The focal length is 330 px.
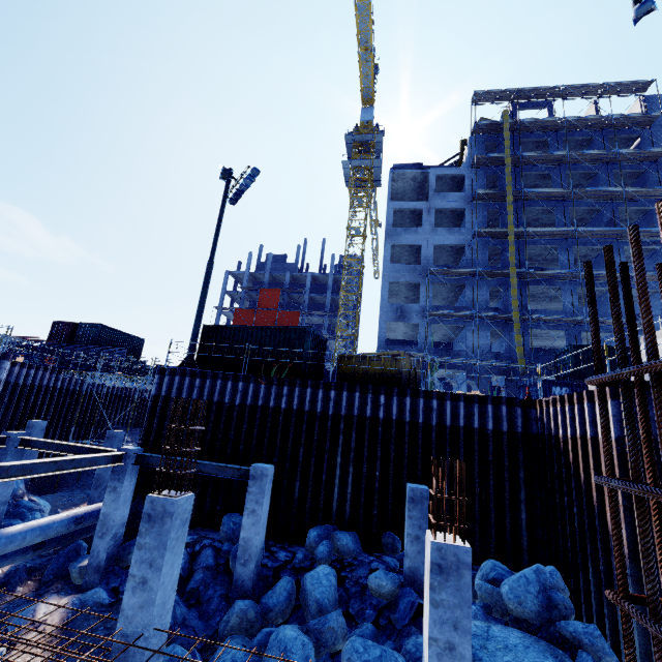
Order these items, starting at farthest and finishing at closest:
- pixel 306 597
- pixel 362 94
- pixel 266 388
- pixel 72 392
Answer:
pixel 362 94 → pixel 72 392 → pixel 266 388 → pixel 306 597

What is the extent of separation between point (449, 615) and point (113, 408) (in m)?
30.4

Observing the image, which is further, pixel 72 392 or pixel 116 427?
pixel 116 427

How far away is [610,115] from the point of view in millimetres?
30688

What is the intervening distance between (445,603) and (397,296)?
3252 centimetres

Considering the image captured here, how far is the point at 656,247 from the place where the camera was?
28.7 meters

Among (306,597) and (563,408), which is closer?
(306,597)

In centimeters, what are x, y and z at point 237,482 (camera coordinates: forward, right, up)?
(1309, -370, -599)

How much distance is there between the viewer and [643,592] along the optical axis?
7.02m

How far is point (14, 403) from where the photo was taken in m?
20.4

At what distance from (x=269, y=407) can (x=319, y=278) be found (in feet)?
162

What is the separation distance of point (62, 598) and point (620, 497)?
15548 millimetres

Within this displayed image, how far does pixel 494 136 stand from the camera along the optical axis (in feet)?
111

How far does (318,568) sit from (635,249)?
11.3 m

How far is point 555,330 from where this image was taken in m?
27.9

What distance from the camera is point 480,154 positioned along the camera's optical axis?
104 feet

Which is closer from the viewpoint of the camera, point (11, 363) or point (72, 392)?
point (11, 363)

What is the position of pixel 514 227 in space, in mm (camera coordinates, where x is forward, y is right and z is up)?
(30953, 17169, 9721)

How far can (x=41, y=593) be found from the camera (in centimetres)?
1064

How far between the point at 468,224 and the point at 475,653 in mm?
31918

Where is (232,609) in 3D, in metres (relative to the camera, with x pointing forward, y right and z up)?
(8.80, -2.63, -7.41)

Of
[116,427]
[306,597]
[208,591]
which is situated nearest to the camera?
[306,597]

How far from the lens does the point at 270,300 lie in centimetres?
5731
